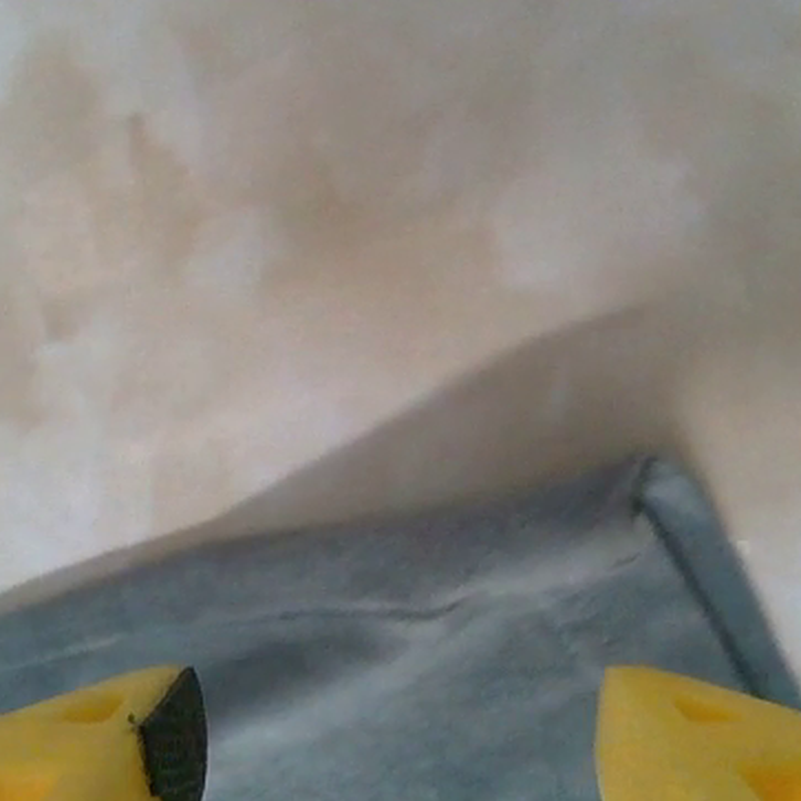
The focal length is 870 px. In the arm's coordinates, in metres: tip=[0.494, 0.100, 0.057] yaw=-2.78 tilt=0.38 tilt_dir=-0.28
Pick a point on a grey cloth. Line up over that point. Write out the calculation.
Grey cloth: pixel (400, 671)
Going straight down, the gripper lands at: (485, 548)
Gap right in the image ≈ -0.014 m
Gap up in the image ≈ -0.025 m
Image right, in the arm's axes = (cos(yaw), sin(yaw)) = (cos(-2.78), sin(-2.78)) = (-0.935, -0.354)
Image up, in the arm's axes = (-sin(yaw), cos(yaw)) = (0.354, -0.935)
Move = gap right × image right + gap up × image up = -0.014 × (-0.935, -0.354) + (-0.025) × (0.354, -0.935) = (0.004, 0.028) m
Target = tip + move = (0.494, 0.100) + (0.004, 0.028) = (0.498, 0.128) m
Distance to move = √(0.004² + 0.028²) = 0.028 m
Lined up before moving (within 0.02 m)? 0.028 ≥ 0.02, so no
